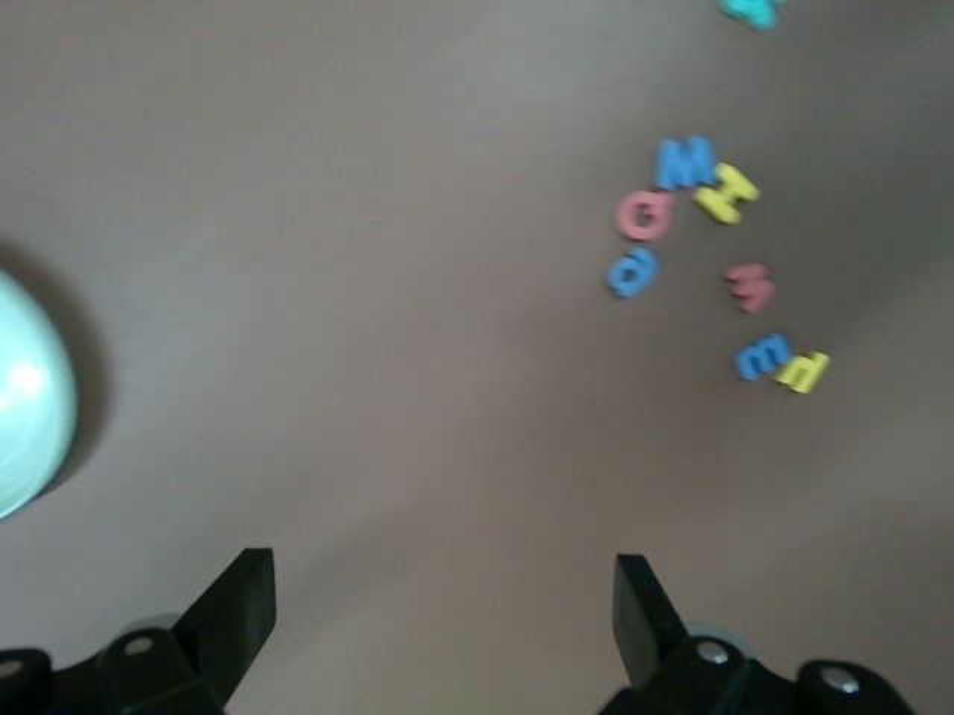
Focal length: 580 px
I need the distance between the fingertips and the green plate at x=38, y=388. (Unit: cm) 35.9 cm.
